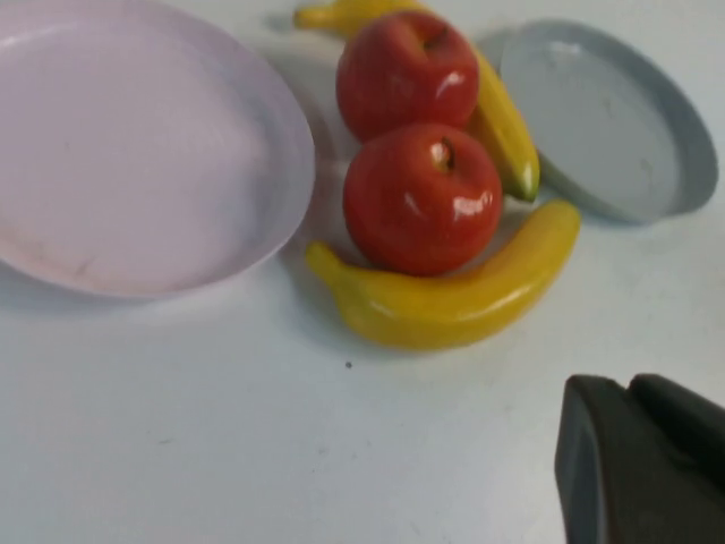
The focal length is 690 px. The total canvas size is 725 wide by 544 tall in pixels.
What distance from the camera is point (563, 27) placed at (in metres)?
0.550

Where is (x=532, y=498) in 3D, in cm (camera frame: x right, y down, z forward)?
(8.7, 10.5, 34.4)

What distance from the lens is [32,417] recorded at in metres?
0.274

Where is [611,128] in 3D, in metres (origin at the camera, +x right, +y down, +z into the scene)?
(0.189, -0.119, 0.519)

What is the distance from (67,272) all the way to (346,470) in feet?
0.495

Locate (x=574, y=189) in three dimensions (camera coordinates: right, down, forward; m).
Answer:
(0.142, -0.064, 0.454)

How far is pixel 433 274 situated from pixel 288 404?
0.322ft

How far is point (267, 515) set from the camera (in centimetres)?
29.1

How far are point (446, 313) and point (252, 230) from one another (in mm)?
108

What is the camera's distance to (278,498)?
296 mm

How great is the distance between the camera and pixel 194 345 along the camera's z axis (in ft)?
1.027

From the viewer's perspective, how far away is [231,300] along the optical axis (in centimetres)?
33.1

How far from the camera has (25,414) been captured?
27.3 centimetres

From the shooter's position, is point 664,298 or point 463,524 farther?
point 664,298

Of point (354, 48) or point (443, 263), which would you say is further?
point (354, 48)

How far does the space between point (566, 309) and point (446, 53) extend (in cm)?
16.5

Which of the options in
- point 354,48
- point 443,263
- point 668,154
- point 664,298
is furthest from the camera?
point 668,154

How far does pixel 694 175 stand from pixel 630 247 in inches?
4.40

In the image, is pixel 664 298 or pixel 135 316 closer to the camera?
pixel 135 316

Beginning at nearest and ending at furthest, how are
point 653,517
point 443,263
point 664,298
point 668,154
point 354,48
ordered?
point 653,517 → point 443,263 → point 354,48 → point 664,298 → point 668,154

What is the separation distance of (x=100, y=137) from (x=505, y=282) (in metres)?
0.216

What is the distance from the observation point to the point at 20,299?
11.56 inches

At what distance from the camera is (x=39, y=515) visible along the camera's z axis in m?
0.259
